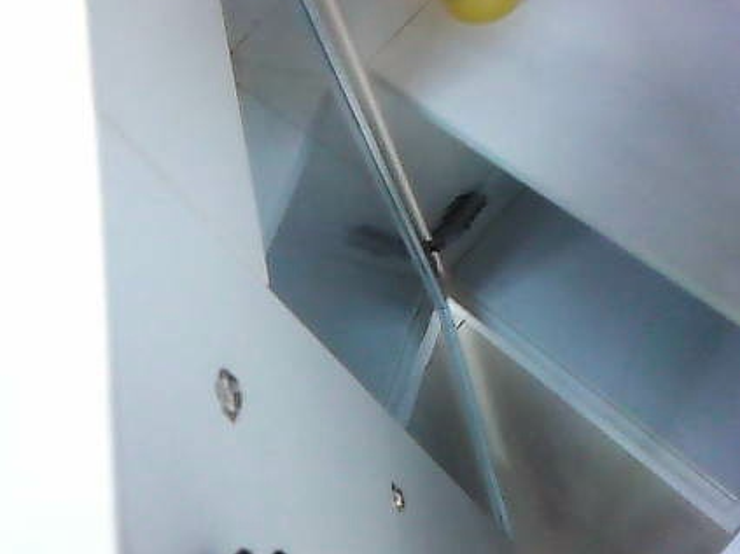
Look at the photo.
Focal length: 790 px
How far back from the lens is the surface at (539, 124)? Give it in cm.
About 58.0 centimetres.
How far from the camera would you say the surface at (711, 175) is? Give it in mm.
About 535 millimetres.
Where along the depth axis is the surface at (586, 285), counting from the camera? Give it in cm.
About 96.5 centimetres.
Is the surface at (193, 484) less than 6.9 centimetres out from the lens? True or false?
False.
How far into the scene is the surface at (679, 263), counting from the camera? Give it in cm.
About 51.8 centimetres.
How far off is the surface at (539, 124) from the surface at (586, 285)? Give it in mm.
About 426 millimetres.
